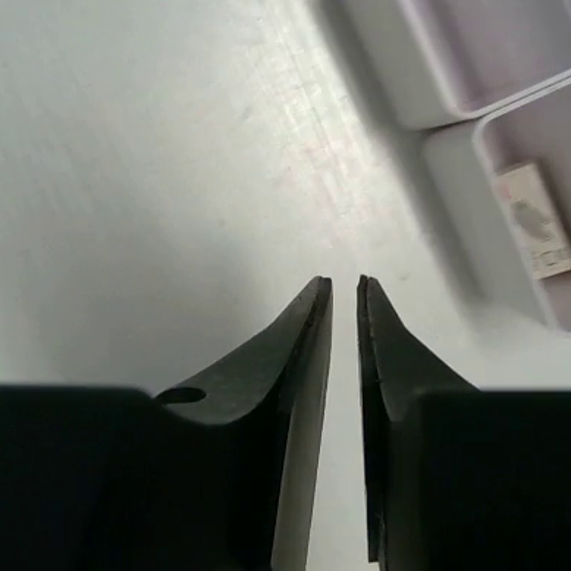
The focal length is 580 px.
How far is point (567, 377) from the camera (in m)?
0.308
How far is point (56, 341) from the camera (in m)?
0.250
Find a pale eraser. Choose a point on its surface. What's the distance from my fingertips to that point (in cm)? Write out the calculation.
Where the fingertips would meet: at (344, 291), depth ≈ 14.9 cm
Pale eraser: at (523, 190), depth ≈ 26.6 cm
Ahead = object depth - fingertip depth = 26.6 - 14.9 = 11.7 cm
Right of the fingertips ≈ 7.8 cm
Down from the fingertips ≈ -3.4 cm
Distance = √(ahead² + right² + down²) = √(11.7² + 7.8² + (-3.4)²) = 14.5 cm
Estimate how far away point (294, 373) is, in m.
0.088
